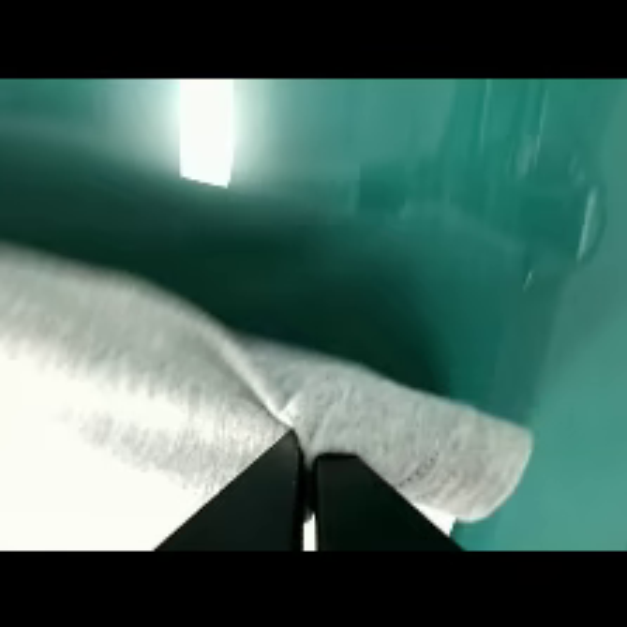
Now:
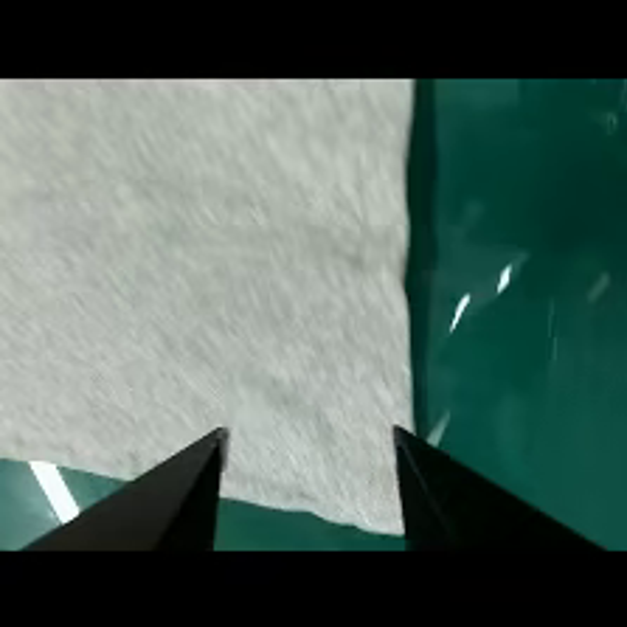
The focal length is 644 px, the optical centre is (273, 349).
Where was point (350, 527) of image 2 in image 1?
out of view
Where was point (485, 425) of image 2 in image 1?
out of view
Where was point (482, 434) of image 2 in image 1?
out of view
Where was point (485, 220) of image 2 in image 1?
out of view
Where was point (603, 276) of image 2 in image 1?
out of view
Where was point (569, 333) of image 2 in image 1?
out of view
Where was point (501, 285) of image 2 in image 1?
out of view
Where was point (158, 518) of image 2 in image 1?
on the gripper
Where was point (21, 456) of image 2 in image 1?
out of view
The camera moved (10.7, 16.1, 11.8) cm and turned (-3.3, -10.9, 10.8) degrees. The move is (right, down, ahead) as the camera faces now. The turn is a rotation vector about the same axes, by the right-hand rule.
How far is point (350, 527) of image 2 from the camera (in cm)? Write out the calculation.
In image 1: out of view, so can't triangulate
Depth by eye ≈ 28.9 cm
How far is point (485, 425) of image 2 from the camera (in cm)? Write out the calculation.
In image 1: out of view, so can't triangulate
Depth by eye ≈ 23.8 cm
